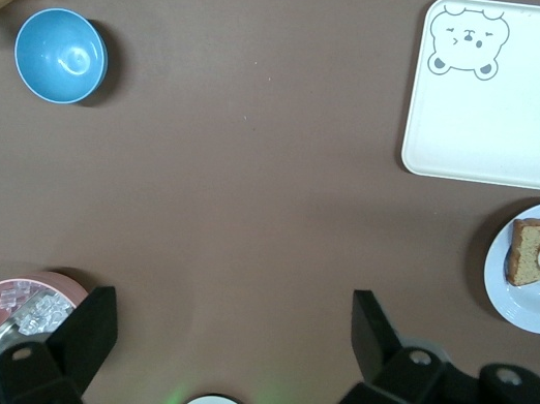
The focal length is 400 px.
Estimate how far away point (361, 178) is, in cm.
63.6
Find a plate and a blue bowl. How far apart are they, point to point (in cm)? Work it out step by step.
Plate: at (498, 117), depth ~ 60.6 cm
Blue bowl: at (61, 55), depth ~ 61.3 cm
Gap across the image ~ 67.5 cm
Depth gap = 61.3 - 60.6 = 0.7 cm
Total distance = sqrt(gap across the image**2 + depth gap**2) = sqrt(67.5**2 + 0.7**2) = 67.5 cm
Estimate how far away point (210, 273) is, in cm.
67.7
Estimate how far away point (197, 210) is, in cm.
66.0
